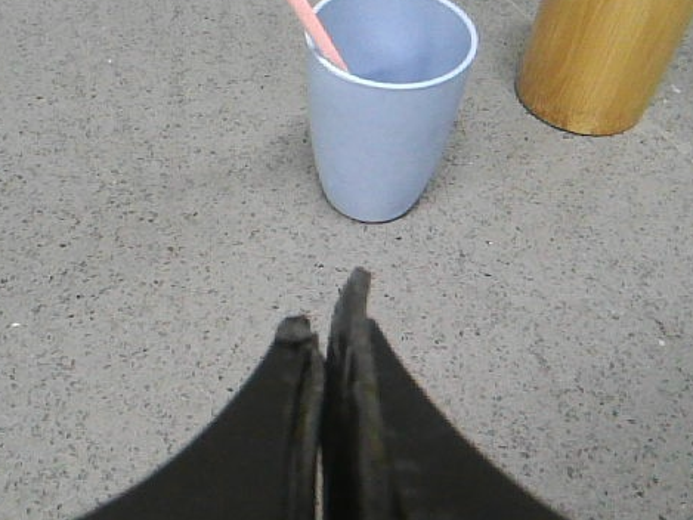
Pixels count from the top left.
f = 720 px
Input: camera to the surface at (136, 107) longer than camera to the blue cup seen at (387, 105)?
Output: yes
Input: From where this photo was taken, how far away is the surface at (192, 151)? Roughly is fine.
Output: 417 millimetres
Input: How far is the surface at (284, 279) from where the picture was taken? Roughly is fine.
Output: 366 millimetres
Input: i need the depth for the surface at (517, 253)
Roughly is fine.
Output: 385 millimetres
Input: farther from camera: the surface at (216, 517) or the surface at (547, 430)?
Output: the surface at (547, 430)
